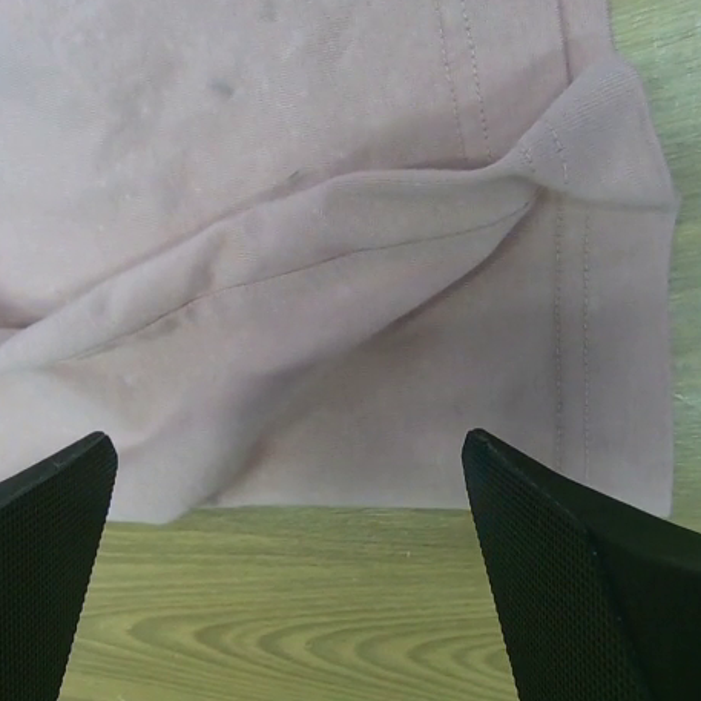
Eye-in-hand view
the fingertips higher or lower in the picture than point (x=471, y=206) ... lower
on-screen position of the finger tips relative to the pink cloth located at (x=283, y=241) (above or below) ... below
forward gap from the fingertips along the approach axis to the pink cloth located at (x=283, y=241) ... 6.1 cm
